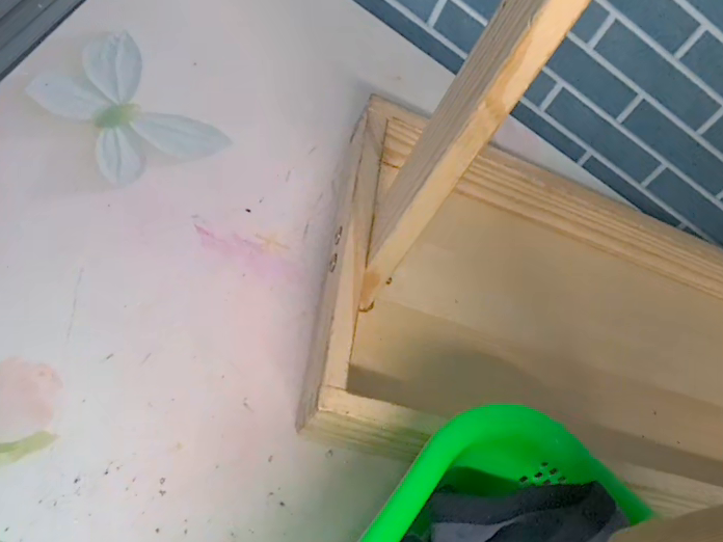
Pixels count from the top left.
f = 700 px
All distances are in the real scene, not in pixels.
Between the spot at <693, 379> and the spot at <359, 144>, how far is it? 346 mm
How much distance separates the camera from the spot at <480, 267>? 560 mm
i need the depth for the spot at <71, 65> 540 mm
At what distance from the camera does the spot at <693, 379> appear? 576 mm
the depth at the spot at <552, 254>? 587 mm
Which would the camera see as farther away: the spot at <359, 144> or the spot at <621, 250>? The spot at <621, 250>
